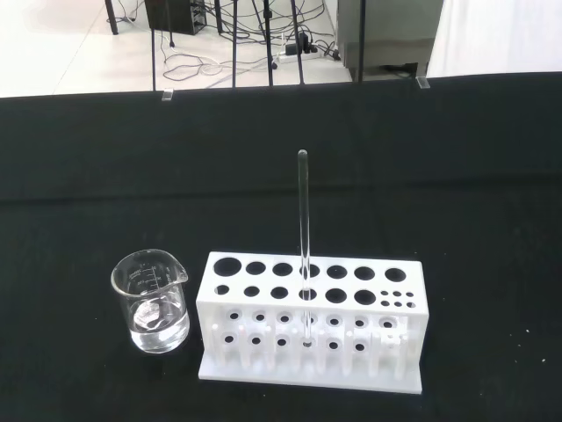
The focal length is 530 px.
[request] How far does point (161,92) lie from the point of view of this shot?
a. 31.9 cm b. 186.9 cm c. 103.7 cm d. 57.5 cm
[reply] c
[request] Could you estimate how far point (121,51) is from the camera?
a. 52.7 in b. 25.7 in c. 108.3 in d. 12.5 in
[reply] c
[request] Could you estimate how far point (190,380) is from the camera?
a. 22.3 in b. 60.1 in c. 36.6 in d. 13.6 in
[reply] a
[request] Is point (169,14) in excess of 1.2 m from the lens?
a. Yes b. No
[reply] a
